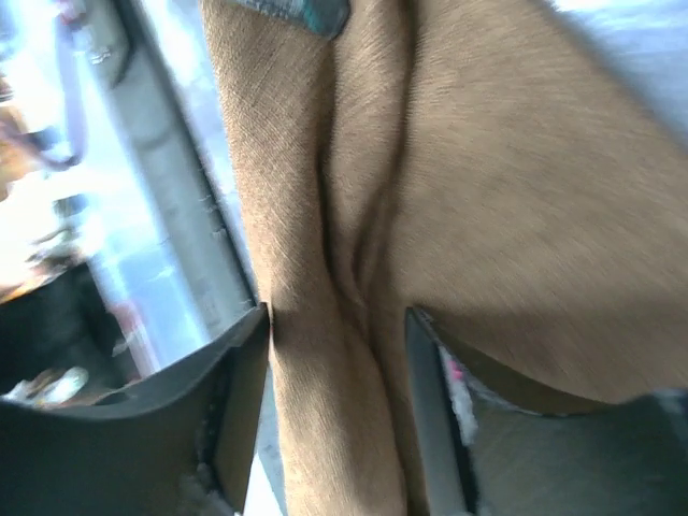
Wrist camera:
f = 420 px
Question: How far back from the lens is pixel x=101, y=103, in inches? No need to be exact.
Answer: 15 inches

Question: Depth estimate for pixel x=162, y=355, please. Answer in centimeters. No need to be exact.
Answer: 56 centimeters

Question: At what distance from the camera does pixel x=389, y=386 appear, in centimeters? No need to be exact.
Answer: 18 centimeters

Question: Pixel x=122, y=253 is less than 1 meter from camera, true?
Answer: yes

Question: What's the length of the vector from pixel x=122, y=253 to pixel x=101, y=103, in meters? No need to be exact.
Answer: 0.22 meters

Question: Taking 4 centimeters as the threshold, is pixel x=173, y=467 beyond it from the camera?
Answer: yes

